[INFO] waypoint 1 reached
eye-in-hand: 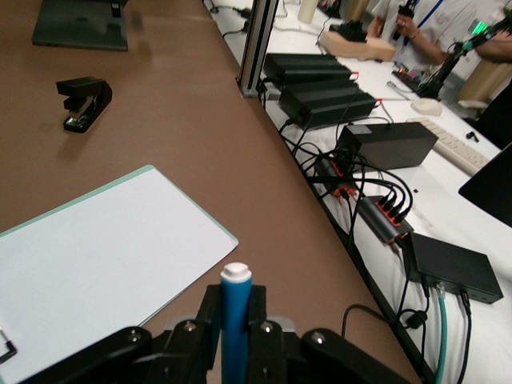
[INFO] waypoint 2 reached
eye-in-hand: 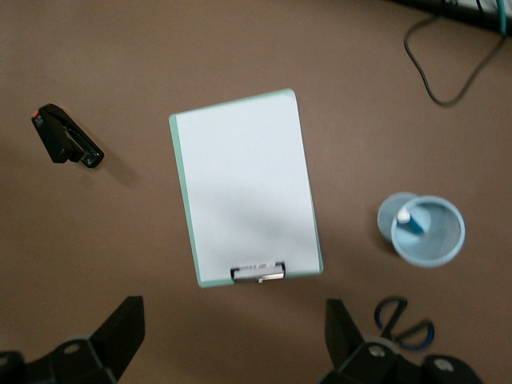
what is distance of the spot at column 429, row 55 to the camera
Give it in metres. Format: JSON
{"estimate_m": 0.472}
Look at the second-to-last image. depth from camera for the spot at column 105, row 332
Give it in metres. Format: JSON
{"estimate_m": 0.347}
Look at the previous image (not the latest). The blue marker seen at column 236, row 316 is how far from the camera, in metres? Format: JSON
{"estimate_m": 0.146}
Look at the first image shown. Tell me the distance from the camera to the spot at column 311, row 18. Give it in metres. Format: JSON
{"estimate_m": 1.393}
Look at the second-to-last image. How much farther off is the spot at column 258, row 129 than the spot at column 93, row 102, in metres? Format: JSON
{"estimate_m": 0.096}
